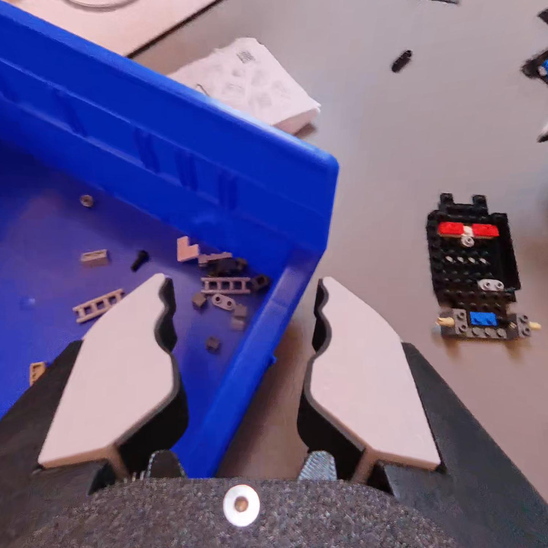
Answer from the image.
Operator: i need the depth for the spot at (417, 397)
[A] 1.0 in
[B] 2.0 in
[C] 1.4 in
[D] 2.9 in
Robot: D
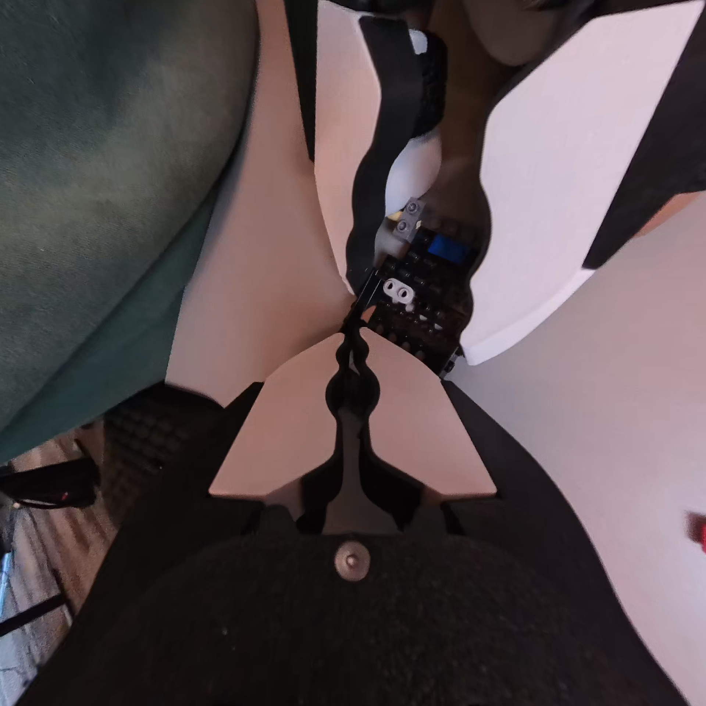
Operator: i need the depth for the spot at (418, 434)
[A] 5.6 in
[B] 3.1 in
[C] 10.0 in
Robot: B
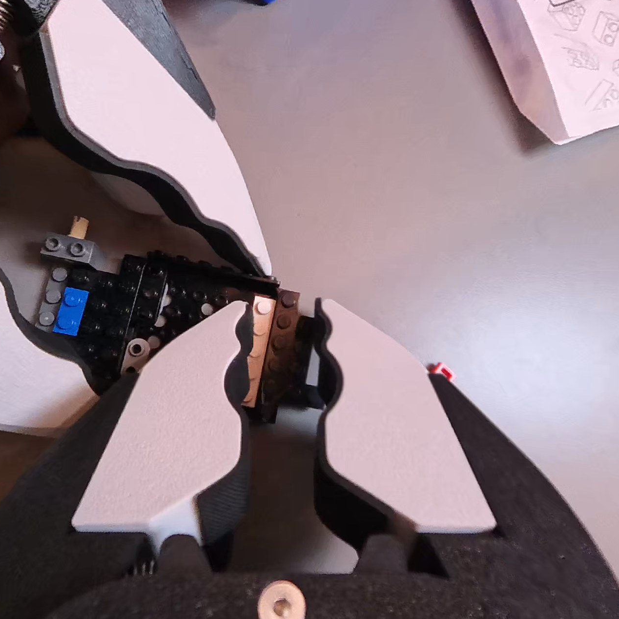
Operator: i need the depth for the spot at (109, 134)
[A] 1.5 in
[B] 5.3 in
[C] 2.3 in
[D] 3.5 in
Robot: D
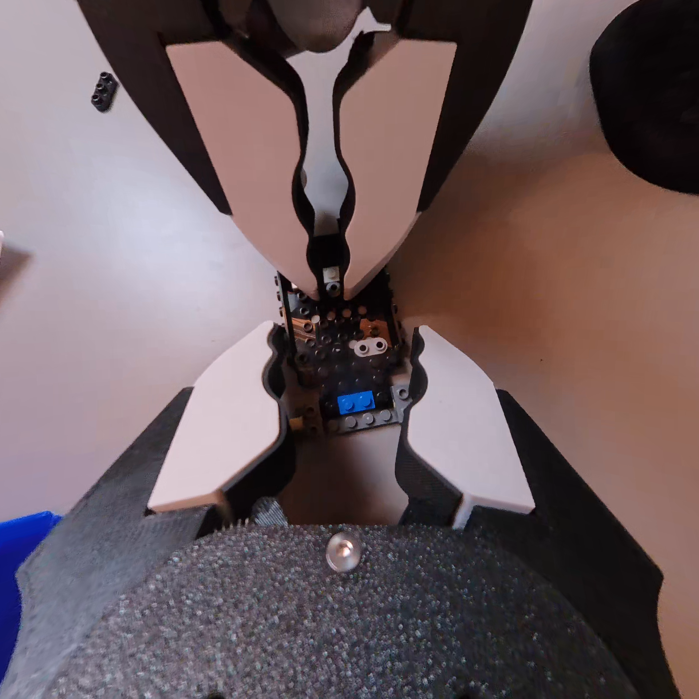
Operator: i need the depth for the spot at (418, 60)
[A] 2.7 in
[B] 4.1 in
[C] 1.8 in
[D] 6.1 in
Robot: A
